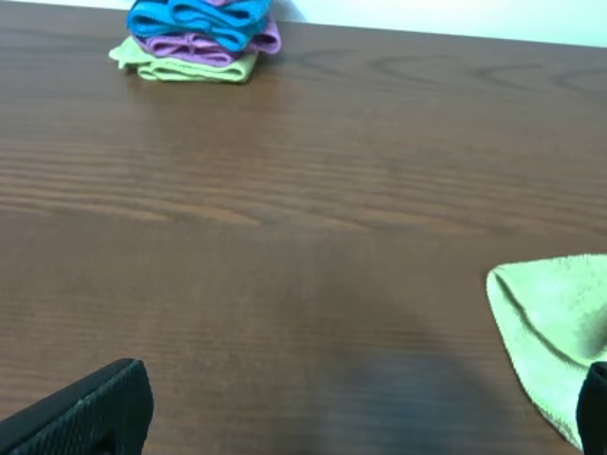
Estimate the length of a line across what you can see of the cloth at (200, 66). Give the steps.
Physical size ≈ 13.7 cm
Opposite edges: (109, 55), (250, 72)
Size in the image = √((250 - 109)² + (72 - 55)²) = 142 px
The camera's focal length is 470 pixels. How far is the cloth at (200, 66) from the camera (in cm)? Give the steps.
Depth = focal length · physical size / size in the image = 470 · 13.7 / 142 = 45.3 cm
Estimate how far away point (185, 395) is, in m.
0.231
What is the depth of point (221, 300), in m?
0.273
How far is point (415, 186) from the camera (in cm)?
36.3
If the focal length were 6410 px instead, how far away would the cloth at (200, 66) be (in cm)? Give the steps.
Depth = focal length · physical size / size in the image = 6410 · 13.7 / 142 = 618.4 cm
